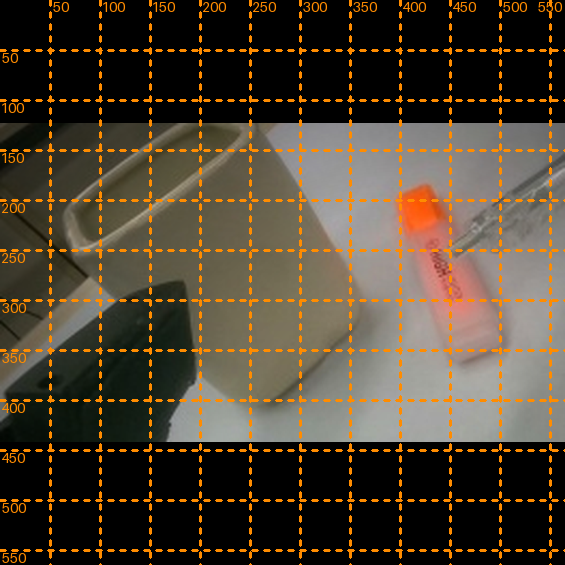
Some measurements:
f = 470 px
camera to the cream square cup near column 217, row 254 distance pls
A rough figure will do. about 0.17m
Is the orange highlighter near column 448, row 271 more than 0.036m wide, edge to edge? no
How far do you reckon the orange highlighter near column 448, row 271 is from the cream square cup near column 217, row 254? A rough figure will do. about 0.10m
